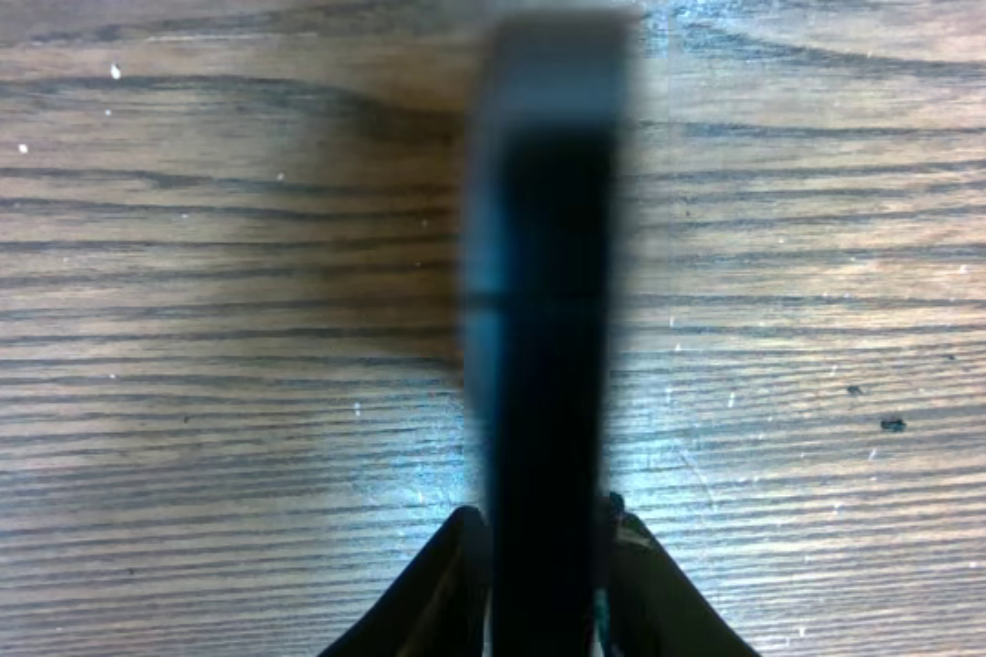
Does the ray from the fingers go within 0.01 m of the blurred black bar at (x=543, y=312)? Return a boolean.
false
Along the gripper's pointing direction, would the blurred black bar at (x=543, y=312) lie beyond a 0.01 m advance? Return a boolean.
true
